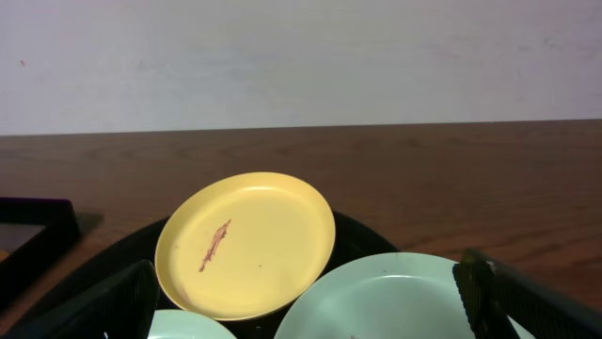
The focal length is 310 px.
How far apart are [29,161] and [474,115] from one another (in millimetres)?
881

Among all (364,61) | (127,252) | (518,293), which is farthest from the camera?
(364,61)

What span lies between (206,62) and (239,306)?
1.508 feet

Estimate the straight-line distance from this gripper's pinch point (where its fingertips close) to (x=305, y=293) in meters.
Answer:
0.190

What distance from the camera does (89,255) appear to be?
0.363 meters

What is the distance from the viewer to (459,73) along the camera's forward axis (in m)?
0.537

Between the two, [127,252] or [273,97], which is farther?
[273,97]

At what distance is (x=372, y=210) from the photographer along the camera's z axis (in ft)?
1.291

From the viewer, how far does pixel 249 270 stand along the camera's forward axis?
0.312 m

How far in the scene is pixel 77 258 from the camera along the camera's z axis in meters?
0.360

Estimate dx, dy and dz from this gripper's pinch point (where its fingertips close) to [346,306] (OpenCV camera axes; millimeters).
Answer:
(43, 87, 173)

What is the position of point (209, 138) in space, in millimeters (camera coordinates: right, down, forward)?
(-184, -61, 632)

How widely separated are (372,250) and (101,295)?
0.284 m

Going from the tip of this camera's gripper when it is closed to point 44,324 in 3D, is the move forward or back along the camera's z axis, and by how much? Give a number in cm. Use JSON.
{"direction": "back", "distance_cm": 3.5}

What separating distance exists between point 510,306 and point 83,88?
0.796 metres

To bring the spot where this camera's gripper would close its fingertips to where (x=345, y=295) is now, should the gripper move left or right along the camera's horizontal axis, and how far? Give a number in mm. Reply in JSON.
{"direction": "right", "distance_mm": 43}

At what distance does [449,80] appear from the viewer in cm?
54.4

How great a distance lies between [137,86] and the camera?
2.054 ft

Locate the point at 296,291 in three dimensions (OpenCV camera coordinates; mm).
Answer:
(-1, 113, 281)

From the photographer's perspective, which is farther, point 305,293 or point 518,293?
point 305,293

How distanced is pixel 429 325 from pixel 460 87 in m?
0.445

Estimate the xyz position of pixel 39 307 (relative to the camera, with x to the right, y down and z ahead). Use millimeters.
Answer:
(-238, 128, 279)

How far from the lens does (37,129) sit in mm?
727

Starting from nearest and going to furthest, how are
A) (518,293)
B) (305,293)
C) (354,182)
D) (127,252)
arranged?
(518,293) → (305,293) → (127,252) → (354,182)

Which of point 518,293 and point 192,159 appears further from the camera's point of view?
point 192,159

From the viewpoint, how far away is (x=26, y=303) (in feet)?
1.015

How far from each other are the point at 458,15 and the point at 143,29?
0.554 metres
